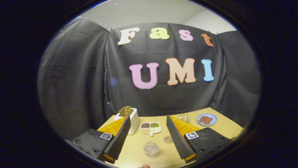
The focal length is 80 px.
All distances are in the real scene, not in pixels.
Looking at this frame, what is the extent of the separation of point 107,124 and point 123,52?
819mm

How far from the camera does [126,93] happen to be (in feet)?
2.509

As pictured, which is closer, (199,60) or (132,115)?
(132,115)

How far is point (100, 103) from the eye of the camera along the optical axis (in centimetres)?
63.0

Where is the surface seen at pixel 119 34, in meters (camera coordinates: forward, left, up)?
(0.663, 0.397, 0.739)

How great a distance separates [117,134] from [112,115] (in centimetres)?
86.1

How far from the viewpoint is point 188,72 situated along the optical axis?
0.755 metres

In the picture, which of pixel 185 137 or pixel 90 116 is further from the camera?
pixel 90 116

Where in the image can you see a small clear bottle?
(151,150)

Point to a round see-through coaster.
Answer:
[168, 139]

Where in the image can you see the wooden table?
[223, 131]

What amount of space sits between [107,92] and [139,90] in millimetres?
360

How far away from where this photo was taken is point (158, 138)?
380mm

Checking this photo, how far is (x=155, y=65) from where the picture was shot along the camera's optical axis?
73.7 cm

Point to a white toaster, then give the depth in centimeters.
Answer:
(133, 121), 43.0 centimeters

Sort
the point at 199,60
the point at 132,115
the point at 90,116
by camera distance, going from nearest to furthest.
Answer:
1. the point at 132,115
2. the point at 90,116
3. the point at 199,60

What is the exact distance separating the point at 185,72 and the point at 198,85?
0.235 m

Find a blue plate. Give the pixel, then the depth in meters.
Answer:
[207, 119], 0.476 meters

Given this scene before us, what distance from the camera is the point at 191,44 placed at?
0.725 m

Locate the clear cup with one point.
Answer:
(185, 118)

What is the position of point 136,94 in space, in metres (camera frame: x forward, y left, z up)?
(0.769, 0.145, -0.084)

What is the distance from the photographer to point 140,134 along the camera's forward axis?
412 millimetres

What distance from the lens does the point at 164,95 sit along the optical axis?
2.549 feet
